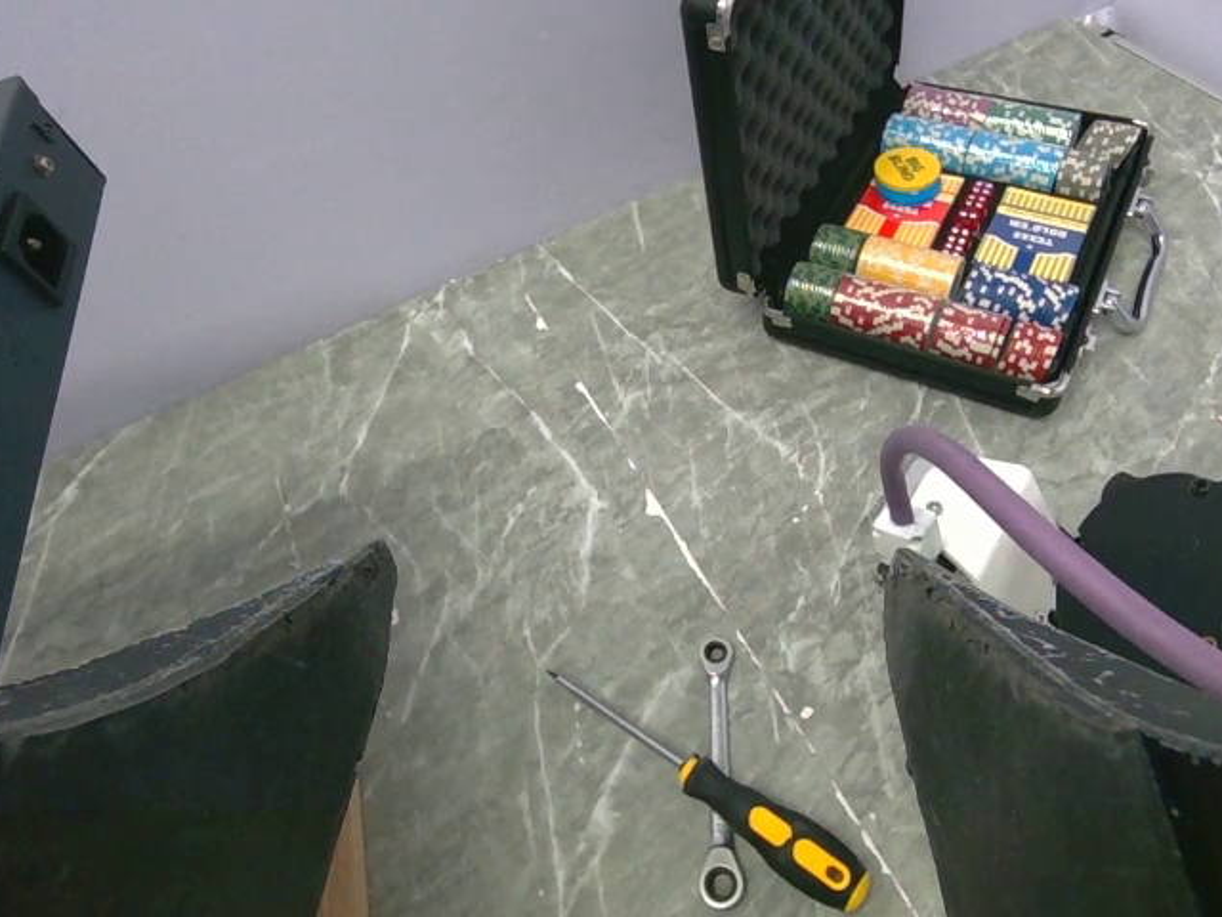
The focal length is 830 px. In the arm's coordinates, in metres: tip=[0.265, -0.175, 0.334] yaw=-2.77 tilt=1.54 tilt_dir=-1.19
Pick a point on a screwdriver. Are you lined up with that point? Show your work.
Screwdriver: pixel (800, 849)
Going straight down, the gripper lands at: (727, 894)
Error right in the picture ≈ 0.036 m
Error up in the picture ≈ 0.014 m
Picture right, in the arm's axes = (cos(yaw), sin(yaw)) = (cos(-2.77), sin(-2.77)) = (-0.932, -0.363)
Picture up, in the arm's axes = (-sin(yaw), cos(yaw)) = (0.363, -0.932)
Move = error right · picture right + error up · picture up = 0.036 · (-0.932, -0.363) + 0.014 · (0.363, -0.932) = (-0.028, -0.026) m
Target = tip + move = (0.265, -0.175) + (-0.028, -0.026) = (0.237, -0.201) m
Length of the move = √((-0.028)² + (-0.026)²) = 0.038 m
Lined up (within 0.02 m)? 0.038 ≥ 0.02, so no
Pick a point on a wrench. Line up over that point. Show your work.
Wrench: pixel (722, 870)
Going straight down, the gripper lands at: (727, 894)
Error right in the picture ≈ -0.001 m
Error up in the picture ≈ 0.010 m
Picture right, in the arm's axes = (cos(yaw), sin(yaw)) = (cos(-2.77), sin(-2.77)) = (-0.932, -0.363)
Picture up, in the arm's axes = (-sin(yaw), cos(yaw)) = (0.363, -0.932)
Move = error right · picture right + error up · picture up = -0.001 · (-0.932, -0.363) + 0.010 · (0.363, -0.932) = (0.005, -0.009) m
Target = tip + move = (0.265, -0.175) + (0.005, -0.009) = (0.270, -0.184) m
Length of the move = √(0.005² + (-0.009)²) = 0.010 m
Lined up already (within 0.02 m)? 0.010 < 0.02, so yes
